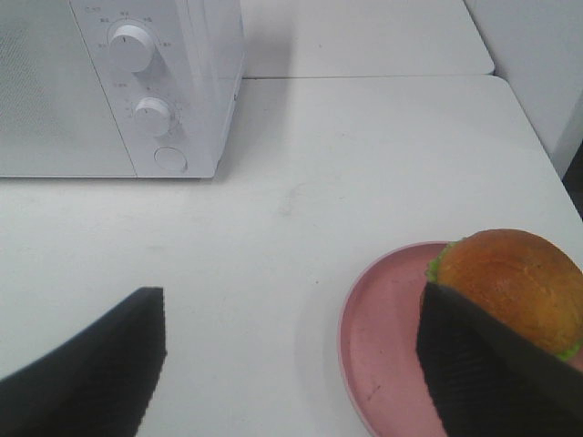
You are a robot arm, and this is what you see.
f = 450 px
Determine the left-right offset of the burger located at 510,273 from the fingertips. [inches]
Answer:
Right: 6.3 in
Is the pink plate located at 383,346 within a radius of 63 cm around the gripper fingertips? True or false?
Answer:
True
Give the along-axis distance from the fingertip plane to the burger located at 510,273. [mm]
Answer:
182 mm
